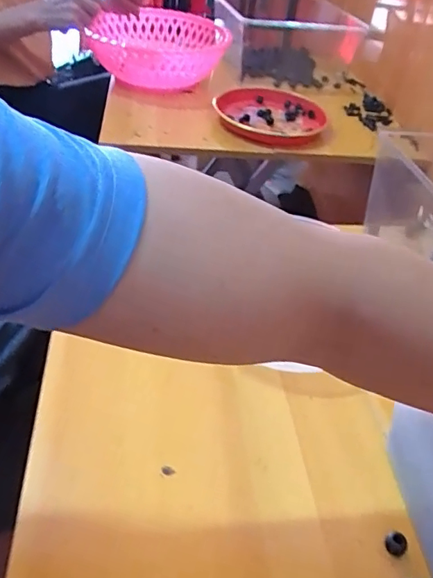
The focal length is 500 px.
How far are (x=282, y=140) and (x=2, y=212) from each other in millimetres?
782

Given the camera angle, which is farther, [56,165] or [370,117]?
[370,117]

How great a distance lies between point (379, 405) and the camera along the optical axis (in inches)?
17.75

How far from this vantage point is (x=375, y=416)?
1.479ft

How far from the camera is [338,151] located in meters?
0.899

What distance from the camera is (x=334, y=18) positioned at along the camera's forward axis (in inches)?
45.62

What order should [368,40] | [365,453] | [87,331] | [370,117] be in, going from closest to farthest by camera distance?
1. [87,331]
2. [365,453]
3. [370,117]
4. [368,40]

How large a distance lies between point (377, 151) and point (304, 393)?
1.920ft

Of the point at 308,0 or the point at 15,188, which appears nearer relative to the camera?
the point at 15,188

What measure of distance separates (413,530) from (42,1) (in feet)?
3.303

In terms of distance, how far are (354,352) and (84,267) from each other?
13.6 centimetres

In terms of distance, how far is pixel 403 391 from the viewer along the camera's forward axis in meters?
0.264

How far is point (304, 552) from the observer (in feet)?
1.490

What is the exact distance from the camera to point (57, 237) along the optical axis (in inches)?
7.03

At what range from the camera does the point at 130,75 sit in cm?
98.9

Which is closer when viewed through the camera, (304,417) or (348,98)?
(304,417)

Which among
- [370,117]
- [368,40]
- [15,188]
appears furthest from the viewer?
[368,40]

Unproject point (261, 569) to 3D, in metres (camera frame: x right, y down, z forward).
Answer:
(0.042, 0.249, 0.461)

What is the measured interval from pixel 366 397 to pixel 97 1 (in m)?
0.852

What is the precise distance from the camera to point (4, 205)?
0.557 ft

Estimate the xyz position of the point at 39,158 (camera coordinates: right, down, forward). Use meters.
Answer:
(-0.062, -0.046, 0.176)

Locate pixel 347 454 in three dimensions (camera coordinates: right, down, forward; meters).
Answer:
(0.118, 0.147, 0.450)

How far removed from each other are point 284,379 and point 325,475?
0.294 feet
